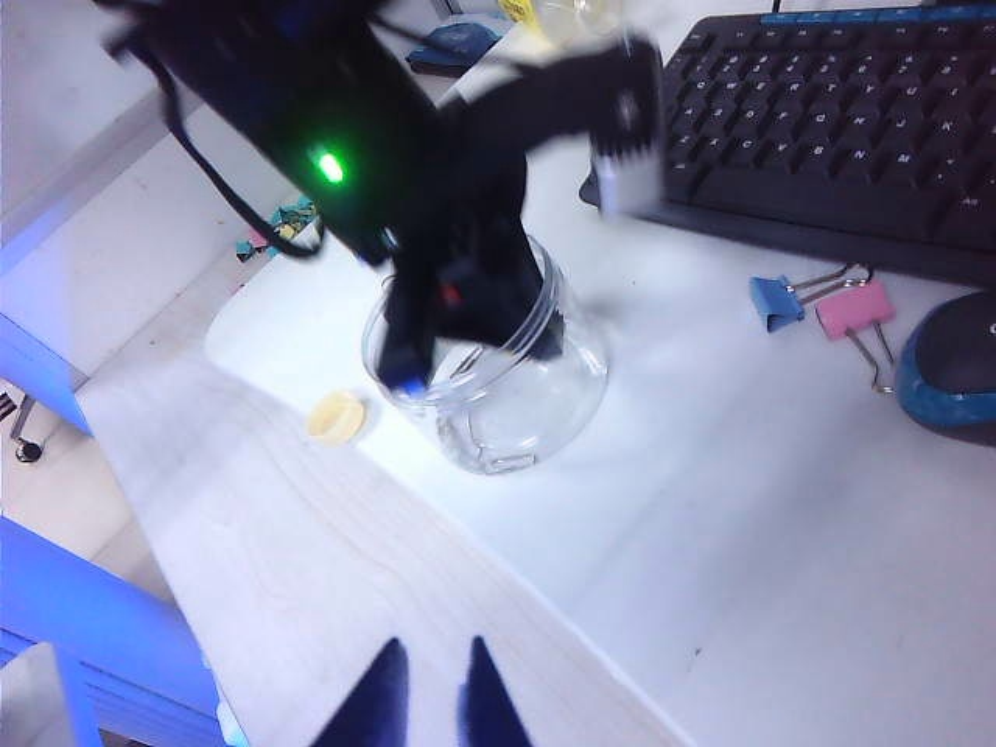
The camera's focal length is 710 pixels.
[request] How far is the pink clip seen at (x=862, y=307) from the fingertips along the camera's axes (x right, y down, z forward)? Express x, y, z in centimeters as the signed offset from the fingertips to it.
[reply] (15.5, -6.3, 19.6)
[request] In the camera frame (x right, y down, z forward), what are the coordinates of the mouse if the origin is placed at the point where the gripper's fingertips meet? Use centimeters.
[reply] (15.3, -3.7, 13.9)
